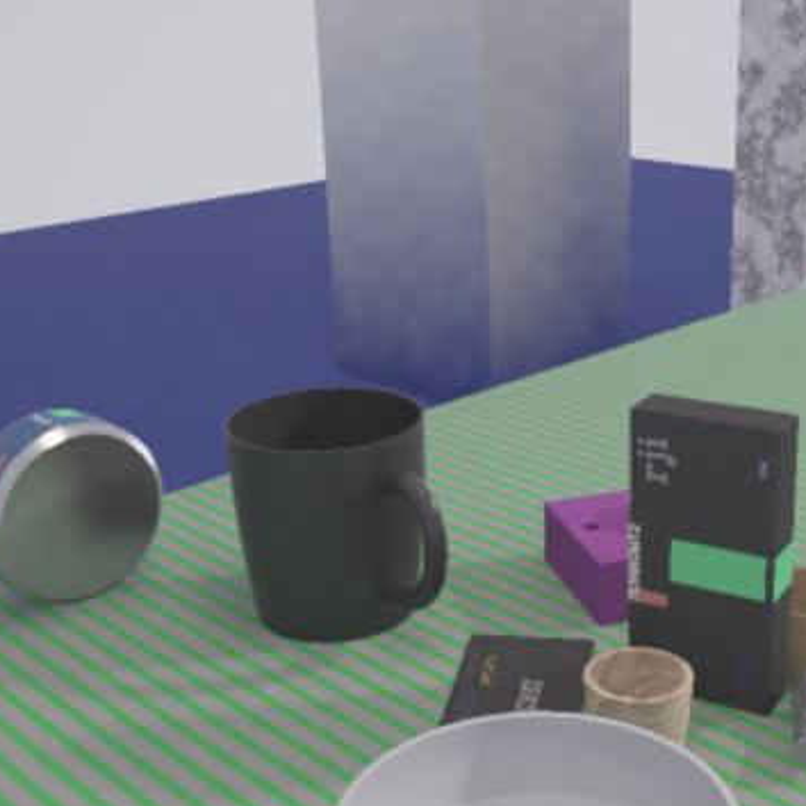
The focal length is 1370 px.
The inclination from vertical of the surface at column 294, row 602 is 7°.
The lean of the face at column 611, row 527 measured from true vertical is 89°.
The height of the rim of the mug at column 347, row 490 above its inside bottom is 84 mm.
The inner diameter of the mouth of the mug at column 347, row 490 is 84 mm.
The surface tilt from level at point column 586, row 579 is 90°.
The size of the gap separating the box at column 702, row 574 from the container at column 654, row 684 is 19 mm.
